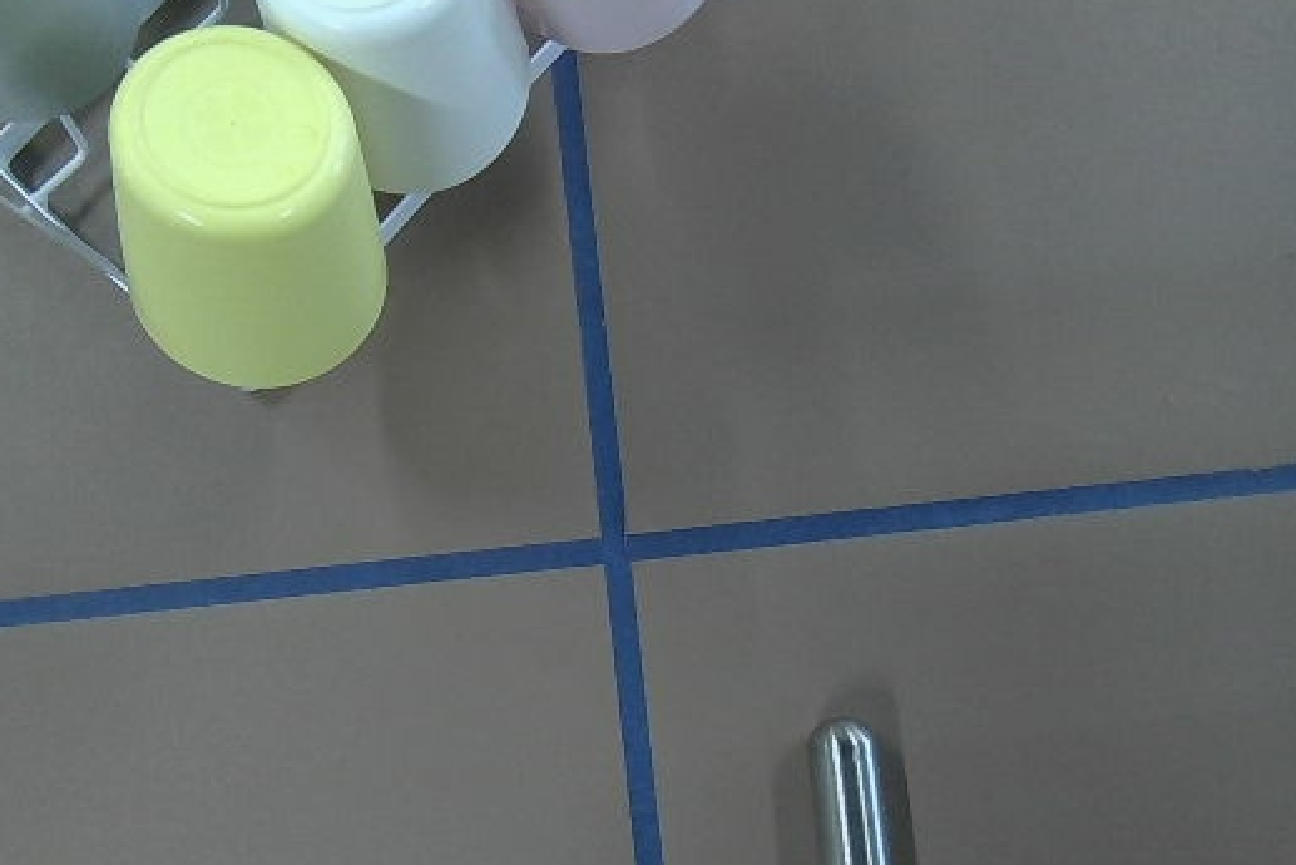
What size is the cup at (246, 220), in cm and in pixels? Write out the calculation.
Actual size ≈ 9.8 cm
Opposite edges: (206, 28), (280, 384)
Apparent size = √((280 − 206)² + (384 − 28)²) = 364 px
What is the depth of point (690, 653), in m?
0.421
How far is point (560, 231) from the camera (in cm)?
43.2
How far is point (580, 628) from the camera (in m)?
0.422
